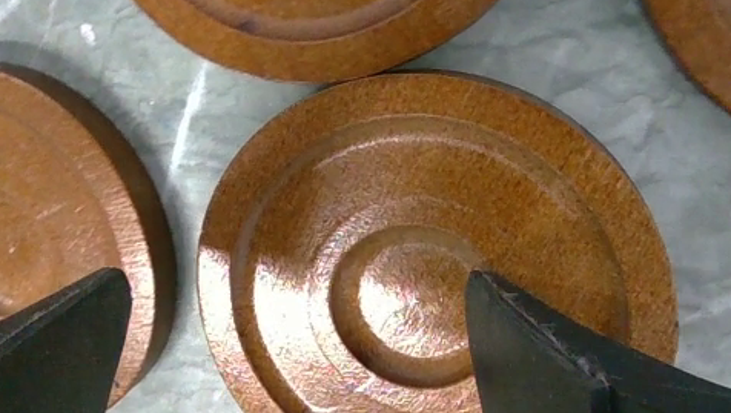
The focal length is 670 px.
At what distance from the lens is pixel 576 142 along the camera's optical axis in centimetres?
13.3

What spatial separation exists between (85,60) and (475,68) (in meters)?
0.101

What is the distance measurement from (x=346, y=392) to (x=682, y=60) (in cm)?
10.5

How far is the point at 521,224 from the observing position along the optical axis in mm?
143

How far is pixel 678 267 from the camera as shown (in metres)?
0.146

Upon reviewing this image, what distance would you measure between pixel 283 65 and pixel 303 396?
0.273ft

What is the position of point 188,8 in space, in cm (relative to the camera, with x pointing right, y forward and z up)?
(-4.0, 14.7, 4.5)

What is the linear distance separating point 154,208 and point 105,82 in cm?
3.5

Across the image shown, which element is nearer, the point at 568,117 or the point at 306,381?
the point at 568,117

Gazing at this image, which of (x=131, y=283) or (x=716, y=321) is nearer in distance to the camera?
(x=716, y=321)

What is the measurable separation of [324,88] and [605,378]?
9.4 centimetres

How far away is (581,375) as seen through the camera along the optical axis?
3.41 inches

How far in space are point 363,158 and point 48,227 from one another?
94 millimetres

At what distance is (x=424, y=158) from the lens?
145mm

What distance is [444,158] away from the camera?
0.471 feet

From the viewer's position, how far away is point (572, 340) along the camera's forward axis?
3.94 inches

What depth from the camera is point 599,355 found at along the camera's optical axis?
0.094 metres

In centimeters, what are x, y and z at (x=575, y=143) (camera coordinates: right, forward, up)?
(4.1, 13.3, 1.2)

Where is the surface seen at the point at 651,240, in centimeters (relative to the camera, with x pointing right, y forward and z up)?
(5.6, 13.5, -0.7)

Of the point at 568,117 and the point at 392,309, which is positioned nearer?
the point at 568,117

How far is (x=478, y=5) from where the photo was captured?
0.131m
